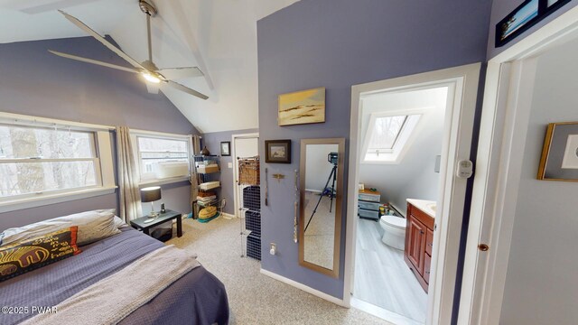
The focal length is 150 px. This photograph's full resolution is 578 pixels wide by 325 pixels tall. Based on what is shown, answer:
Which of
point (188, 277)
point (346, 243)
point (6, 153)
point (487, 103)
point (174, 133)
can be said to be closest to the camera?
point (487, 103)

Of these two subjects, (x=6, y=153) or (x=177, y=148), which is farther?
(x=177, y=148)

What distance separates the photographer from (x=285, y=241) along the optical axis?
163 cm

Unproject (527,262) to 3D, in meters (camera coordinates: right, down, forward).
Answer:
(1.43, 0.60, 0.92)

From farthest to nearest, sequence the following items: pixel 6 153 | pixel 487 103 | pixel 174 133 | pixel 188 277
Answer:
pixel 174 133 → pixel 6 153 → pixel 188 277 → pixel 487 103

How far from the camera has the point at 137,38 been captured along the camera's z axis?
2.15 meters

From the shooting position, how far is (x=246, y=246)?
7.34 ft

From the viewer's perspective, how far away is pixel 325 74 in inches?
51.4

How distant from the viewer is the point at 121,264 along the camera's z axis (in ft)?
3.99

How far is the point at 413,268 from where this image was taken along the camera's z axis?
1.78 meters

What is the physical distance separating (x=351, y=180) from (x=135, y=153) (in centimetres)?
342

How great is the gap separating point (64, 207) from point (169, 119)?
5.96ft

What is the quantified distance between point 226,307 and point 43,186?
2.71 metres

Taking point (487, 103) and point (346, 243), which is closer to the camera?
point (487, 103)

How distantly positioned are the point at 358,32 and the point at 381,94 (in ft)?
1.62

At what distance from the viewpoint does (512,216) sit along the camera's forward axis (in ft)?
2.81

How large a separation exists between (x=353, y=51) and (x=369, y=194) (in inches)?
99.3

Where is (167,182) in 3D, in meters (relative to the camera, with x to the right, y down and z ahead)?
(-2.37, 0.40, 3.00)

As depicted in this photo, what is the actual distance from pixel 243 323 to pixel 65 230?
1.88m

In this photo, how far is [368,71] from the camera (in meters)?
1.17

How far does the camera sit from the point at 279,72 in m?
1.48

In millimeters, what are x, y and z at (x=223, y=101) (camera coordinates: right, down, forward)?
(-1100, -1024, 2576)

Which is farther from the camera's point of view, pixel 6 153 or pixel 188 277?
pixel 6 153
